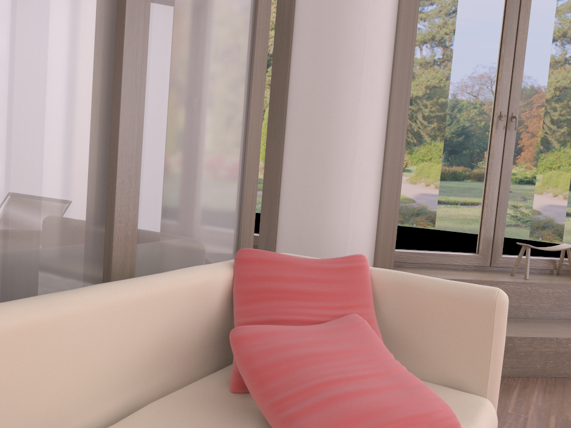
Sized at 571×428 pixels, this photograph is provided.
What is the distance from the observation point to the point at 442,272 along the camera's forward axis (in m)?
3.64

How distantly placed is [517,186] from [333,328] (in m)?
2.79

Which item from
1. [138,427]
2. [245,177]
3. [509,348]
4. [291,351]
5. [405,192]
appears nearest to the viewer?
[138,427]

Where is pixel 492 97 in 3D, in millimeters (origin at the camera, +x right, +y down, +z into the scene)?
(1431, -807, 3750)

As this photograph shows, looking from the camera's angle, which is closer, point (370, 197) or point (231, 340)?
point (231, 340)

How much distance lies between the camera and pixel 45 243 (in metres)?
1.47

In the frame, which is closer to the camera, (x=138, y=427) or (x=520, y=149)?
(x=138, y=427)

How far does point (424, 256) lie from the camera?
12.3 ft

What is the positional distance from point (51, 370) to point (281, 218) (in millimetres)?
2378

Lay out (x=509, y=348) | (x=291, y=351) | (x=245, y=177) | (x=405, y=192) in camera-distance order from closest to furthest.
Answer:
1. (x=291, y=351)
2. (x=245, y=177)
3. (x=509, y=348)
4. (x=405, y=192)

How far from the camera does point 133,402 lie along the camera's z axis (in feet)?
4.58

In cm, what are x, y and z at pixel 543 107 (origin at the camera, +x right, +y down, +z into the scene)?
(182, -75, 383)

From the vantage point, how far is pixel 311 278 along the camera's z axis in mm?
1756

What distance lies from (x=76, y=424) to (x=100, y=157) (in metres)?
0.76

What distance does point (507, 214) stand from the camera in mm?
3860

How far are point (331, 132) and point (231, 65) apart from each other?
132 centimetres

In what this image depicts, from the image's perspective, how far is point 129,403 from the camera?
4.54ft

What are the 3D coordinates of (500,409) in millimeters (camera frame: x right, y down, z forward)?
(1047, 954, 2633)

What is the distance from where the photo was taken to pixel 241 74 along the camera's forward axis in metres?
2.12

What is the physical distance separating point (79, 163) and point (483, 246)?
3051 mm

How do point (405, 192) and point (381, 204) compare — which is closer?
point (381, 204)

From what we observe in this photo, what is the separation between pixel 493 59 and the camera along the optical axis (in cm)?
373

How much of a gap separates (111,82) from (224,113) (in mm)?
524
